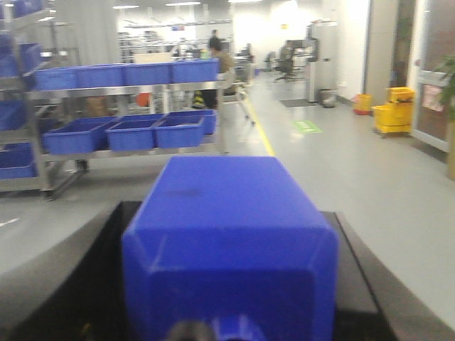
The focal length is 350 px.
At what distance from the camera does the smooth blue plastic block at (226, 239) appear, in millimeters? Roughly 72 millimeters from the viewpoint.
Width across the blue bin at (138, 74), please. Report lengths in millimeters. Around 138 millimeters across.
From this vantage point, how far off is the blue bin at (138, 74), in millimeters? About 2360 millimeters from the camera.
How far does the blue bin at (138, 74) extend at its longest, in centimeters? Approximately 30.2 centimeters.
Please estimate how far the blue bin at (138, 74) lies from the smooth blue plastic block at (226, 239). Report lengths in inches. About 95.2 inches.
